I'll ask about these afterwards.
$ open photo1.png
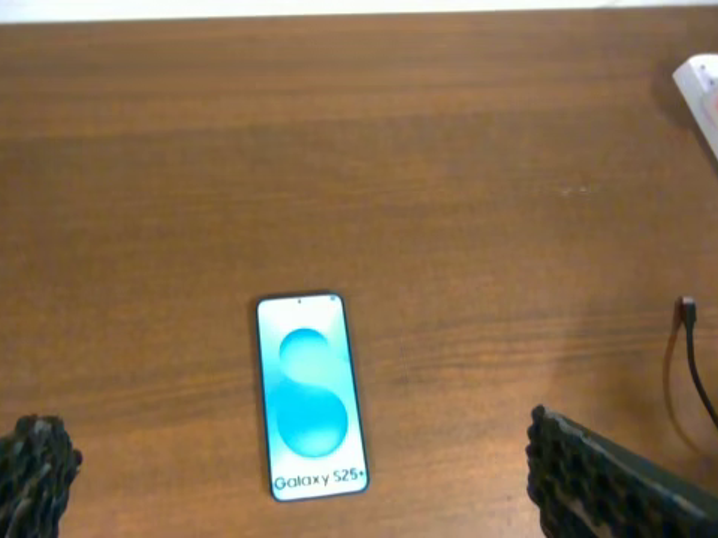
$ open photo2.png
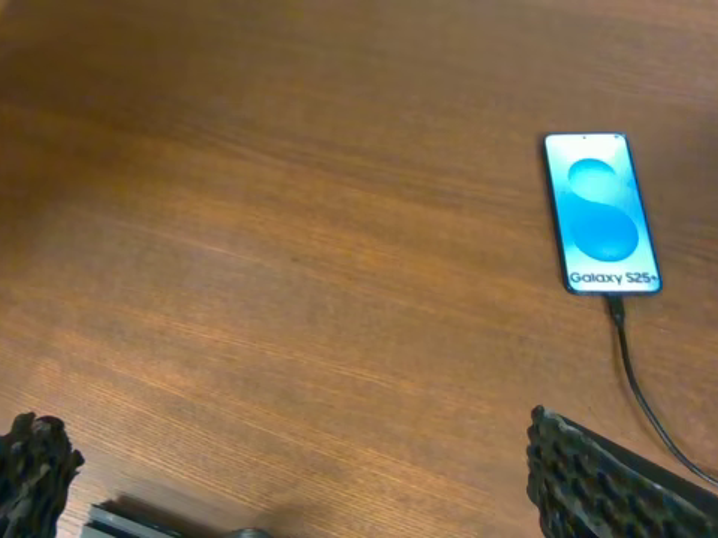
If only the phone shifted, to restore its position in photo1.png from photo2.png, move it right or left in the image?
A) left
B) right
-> A
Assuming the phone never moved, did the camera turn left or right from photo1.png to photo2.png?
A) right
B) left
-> B
